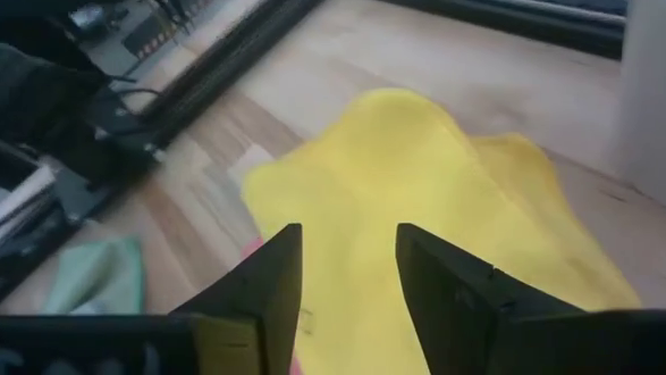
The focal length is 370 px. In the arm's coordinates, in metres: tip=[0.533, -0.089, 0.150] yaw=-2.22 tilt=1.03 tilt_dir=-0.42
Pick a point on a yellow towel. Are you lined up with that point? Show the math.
Yellow towel: pixel (393, 169)
Where the gripper would land if lowered straight down: (401, 311)
Offset right in the image ≈ 0.007 m (measured parallel to the ground, though from here the point appears left of the landing spot)
Offset up in the image ≈ 0.070 m
Image right, in the arm's axes = (cos(yaw), sin(yaw)) = (cos(-2.22), sin(-2.22)) = (-0.605, -0.797)
Image up, in the arm's axes = (-sin(yaw), cos(yaw)) = (0.797, -0.605)
Move = offset right × image right + offset up × image up = 0.007 × (-0.605, -0.797) + 0.070 × (0.797, -0.605) = (0.052, -0.048) m
New position = tip + move = (0.533, -0.089) + (0.052, -0.048) = (0.585, -0.137) m
Distance to move = √(0.052² + (-0.048)²) = 0.071 m
Lined up (within 0.02 m)? 0.071 ≥ 0.02, so no
